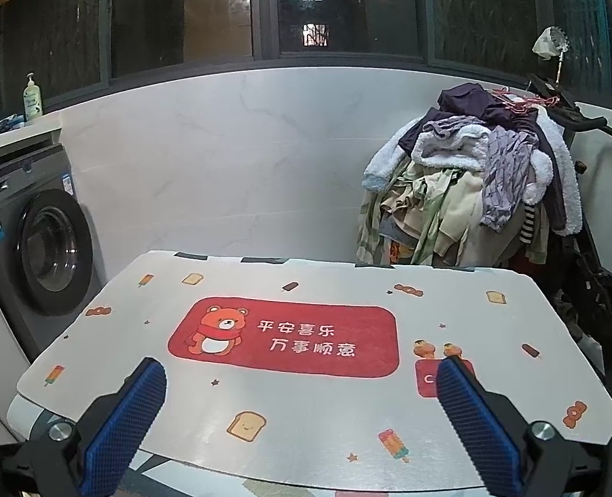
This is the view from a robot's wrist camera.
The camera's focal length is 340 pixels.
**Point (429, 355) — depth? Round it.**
The camera is 48 centimetres from point (429, 355).

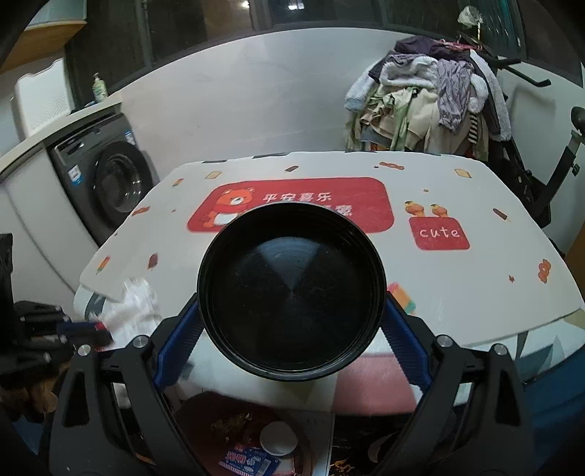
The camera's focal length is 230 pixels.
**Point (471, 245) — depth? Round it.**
The camera is 26 centimetres from point (471, 245).

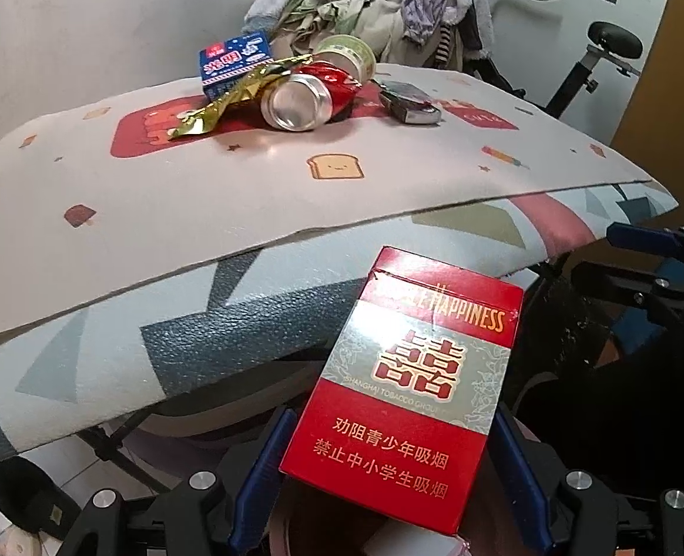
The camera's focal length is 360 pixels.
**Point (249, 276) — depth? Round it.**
The camera is 18 centimetres from point (249, 276).

